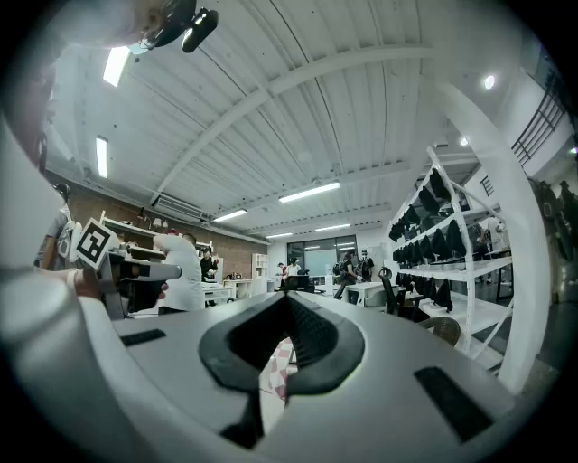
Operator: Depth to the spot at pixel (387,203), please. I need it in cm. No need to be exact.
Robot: It's 360 cm away.
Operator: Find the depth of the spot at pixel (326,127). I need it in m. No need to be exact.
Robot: Looks like 1.56 m.
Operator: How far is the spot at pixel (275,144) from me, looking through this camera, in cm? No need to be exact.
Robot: Roughly 184 cm.
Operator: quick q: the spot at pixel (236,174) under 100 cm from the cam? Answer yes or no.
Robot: no
